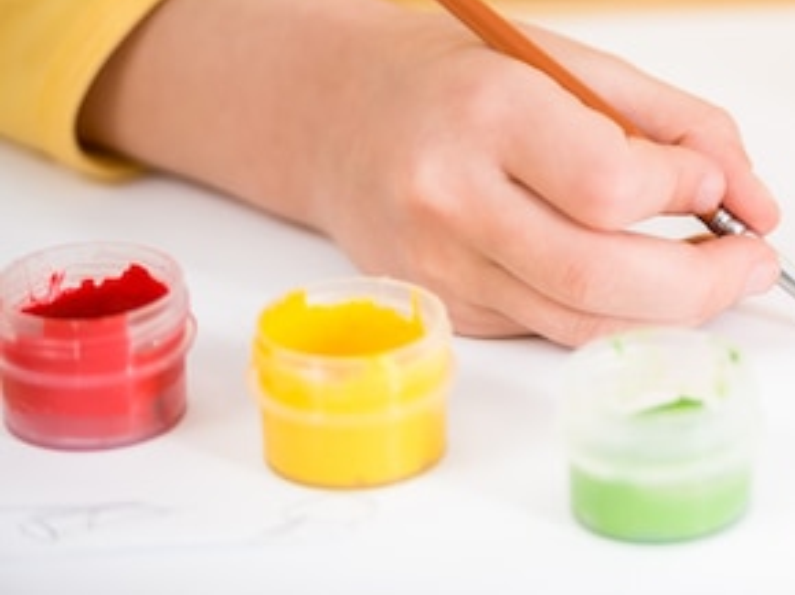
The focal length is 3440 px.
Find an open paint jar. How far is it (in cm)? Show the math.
Location: (659, 434)
Endpoints: (659, 330), (659, 541)
Apparent span = 541 - 330 = 211 px
True span ≈ 3.5 cm
Depth = focal length · true span / apparent span = 3440 · 3.5 / 211 = 57.1 cm
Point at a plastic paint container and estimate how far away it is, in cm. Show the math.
Location: (352, 382)
Endpoints: (324, 486), (382, 278)
Apparent span = √((382 - 324)² + (486 - 278)²) = 216 px
True span ≈ 3.7 cm
Depth = focal length · true span / apparent span = 3440 · 3.7 / 216 = 58.9 cm
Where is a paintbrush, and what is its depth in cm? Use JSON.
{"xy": [483, 17], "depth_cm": 63.6}
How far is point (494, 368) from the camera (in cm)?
62.7
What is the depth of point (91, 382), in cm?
59.8
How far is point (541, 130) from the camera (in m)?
0.622
